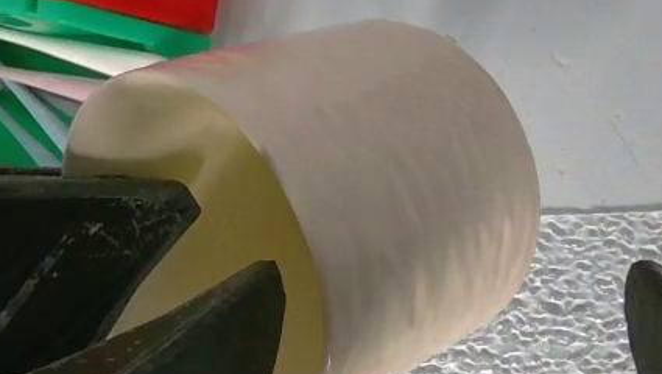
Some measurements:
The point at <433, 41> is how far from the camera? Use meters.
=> Around 0.181m.
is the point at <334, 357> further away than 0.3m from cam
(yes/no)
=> no
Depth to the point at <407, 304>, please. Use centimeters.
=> About 14.1cm from the camera.
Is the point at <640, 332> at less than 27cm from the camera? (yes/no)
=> yes
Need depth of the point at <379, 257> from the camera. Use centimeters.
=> Approximately 13.5cm.
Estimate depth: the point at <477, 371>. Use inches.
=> 12.9in from the camera.
